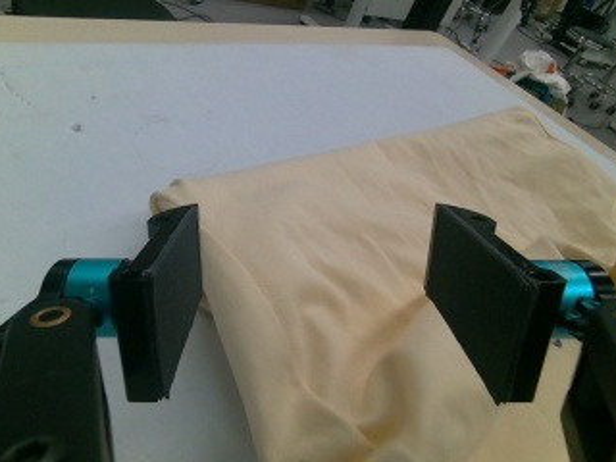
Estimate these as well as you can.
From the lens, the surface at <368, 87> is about 400 millimetres away.
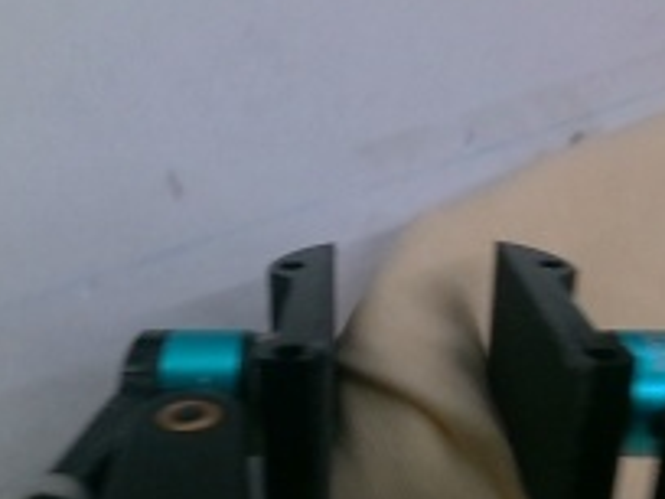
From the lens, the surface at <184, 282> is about 113 millimetres away.
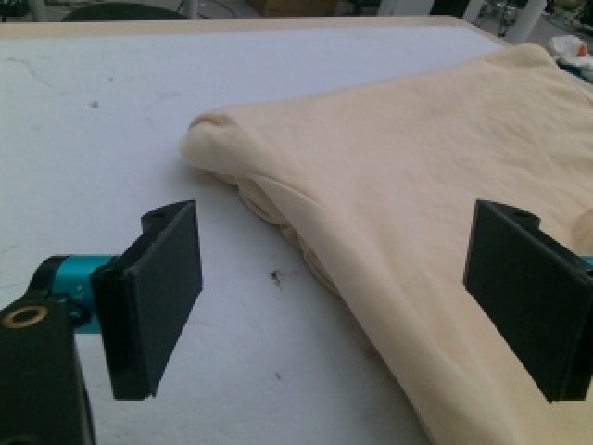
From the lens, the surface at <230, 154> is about 184 millimetres away.
